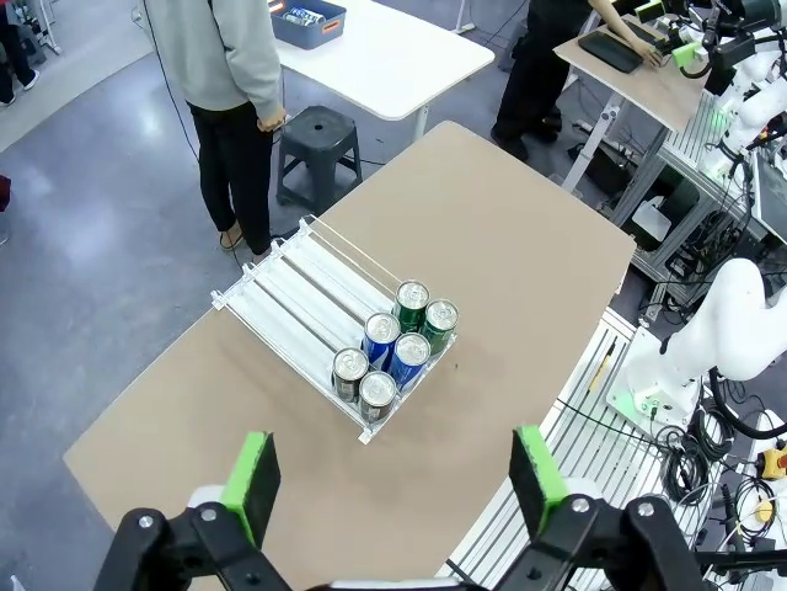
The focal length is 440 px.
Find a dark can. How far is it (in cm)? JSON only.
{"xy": [411, 294], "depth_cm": 67.5}
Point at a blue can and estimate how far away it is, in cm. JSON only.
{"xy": [411, 351], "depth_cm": 63.0}
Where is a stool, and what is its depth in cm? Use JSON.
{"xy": [317, 138], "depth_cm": 168.9}
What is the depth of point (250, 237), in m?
1.616
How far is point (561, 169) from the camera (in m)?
2.440
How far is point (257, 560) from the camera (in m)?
0.084
